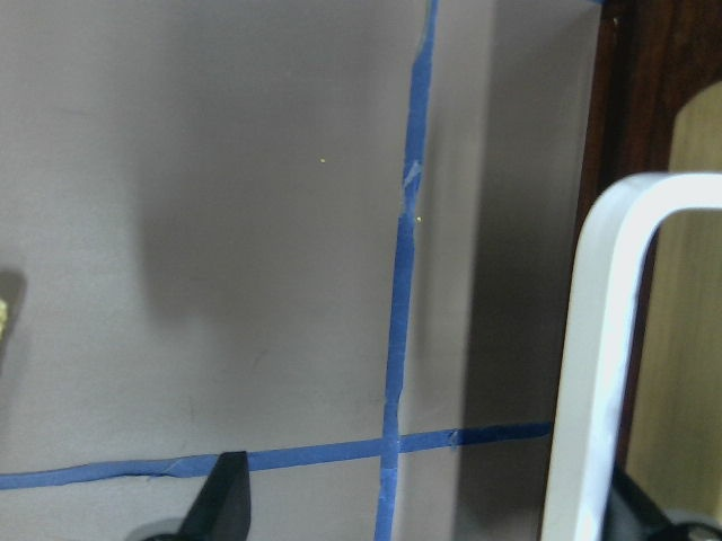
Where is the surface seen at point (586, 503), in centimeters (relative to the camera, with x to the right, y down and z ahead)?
(5.7, 5.9, 13.4)

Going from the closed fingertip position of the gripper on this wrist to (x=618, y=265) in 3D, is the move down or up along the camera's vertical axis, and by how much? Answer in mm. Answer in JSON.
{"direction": "up", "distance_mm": 60}

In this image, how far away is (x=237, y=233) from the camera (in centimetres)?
23.7

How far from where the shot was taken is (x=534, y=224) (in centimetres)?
28.5

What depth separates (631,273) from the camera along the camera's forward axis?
0.153 metres

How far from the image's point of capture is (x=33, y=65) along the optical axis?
0.201 m

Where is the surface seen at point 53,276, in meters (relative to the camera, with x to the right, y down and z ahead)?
(-0.129, 0.002, 0.217)

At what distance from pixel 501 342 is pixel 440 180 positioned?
9.8 centimetres

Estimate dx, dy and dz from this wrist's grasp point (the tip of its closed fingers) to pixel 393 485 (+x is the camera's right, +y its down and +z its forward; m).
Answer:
(0.004, 0.059, 0.127)

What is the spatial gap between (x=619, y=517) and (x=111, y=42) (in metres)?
0.234

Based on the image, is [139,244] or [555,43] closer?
[139,244]

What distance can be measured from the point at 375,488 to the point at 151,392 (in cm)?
12.9

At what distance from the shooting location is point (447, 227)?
0.268m

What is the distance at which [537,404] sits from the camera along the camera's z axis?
0.308 meters

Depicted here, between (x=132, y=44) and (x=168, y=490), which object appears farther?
(x=168, y=490)

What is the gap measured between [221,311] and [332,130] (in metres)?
0.098

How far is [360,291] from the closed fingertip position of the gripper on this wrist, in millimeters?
112

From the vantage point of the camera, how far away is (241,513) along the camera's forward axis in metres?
0.138

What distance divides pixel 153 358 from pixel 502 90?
212mm

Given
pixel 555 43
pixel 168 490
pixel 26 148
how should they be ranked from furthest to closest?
pixel 555 43, pixel 168 490, pixel 26 148

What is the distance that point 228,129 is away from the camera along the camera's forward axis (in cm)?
22.8

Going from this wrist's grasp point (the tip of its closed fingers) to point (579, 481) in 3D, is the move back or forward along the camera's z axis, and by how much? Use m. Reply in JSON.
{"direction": "back", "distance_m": 0.022}

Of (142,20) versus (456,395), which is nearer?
(142,20)

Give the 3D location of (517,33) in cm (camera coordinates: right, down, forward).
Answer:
(7.7, -12.0, 26.1)

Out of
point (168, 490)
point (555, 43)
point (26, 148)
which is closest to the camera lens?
point (26, 148)

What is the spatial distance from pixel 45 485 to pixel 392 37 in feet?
0.839

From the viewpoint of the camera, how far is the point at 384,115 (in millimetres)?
248
